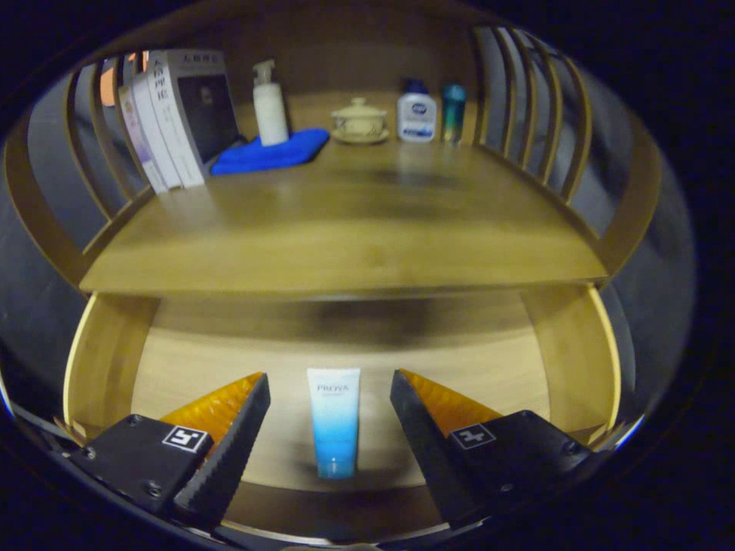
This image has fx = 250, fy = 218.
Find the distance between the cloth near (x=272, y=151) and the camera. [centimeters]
25.2
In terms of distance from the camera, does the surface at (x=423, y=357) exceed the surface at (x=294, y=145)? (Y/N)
N
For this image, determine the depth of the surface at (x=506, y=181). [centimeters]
25.1
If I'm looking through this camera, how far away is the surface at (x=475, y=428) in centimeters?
6.8
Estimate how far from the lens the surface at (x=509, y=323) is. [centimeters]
24.3
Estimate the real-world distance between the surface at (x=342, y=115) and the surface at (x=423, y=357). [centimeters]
35.0
